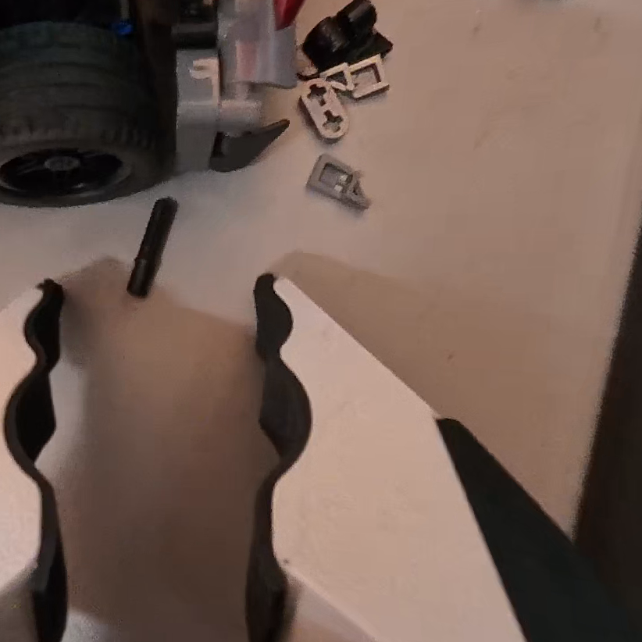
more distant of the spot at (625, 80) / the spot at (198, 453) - the spot at (625, 80)
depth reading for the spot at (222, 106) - 119 mm
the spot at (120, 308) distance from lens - 147 mm
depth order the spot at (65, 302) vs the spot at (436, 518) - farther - the spot at (65, 302)
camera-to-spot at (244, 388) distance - 152 mm
